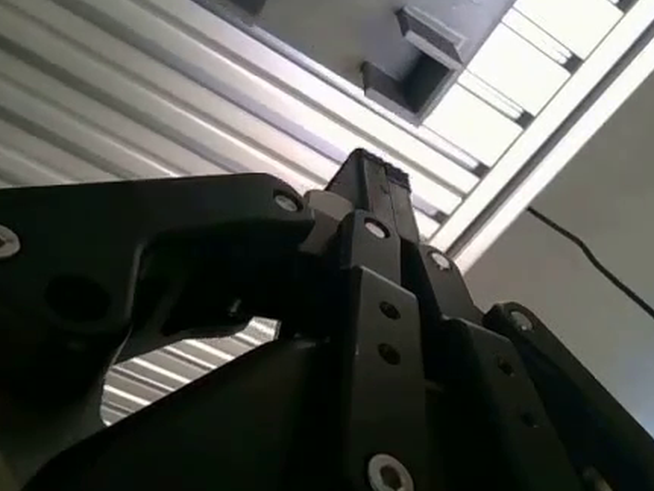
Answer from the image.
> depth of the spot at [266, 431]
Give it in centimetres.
7.3
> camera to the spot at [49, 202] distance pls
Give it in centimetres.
8.3
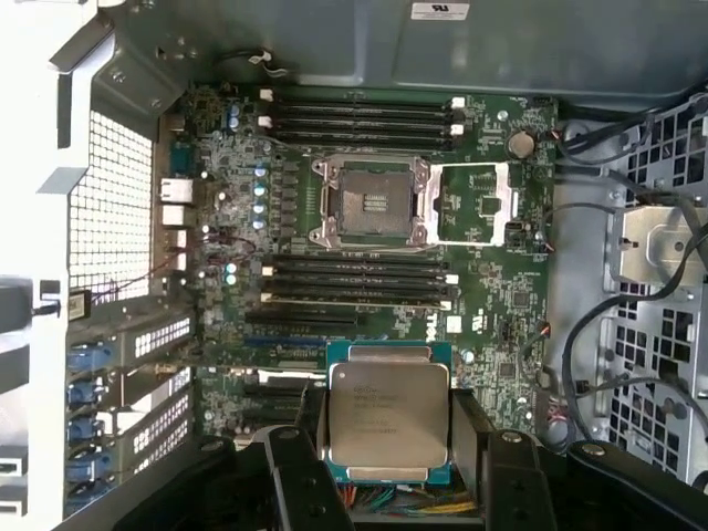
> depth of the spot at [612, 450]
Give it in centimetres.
10.3
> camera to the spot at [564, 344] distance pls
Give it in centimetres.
37.1
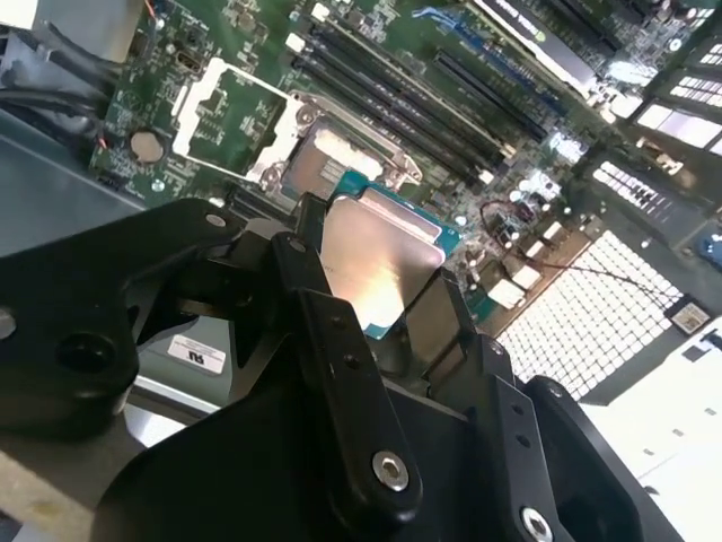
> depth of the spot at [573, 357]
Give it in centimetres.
26.6
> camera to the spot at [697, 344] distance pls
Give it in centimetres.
19.7
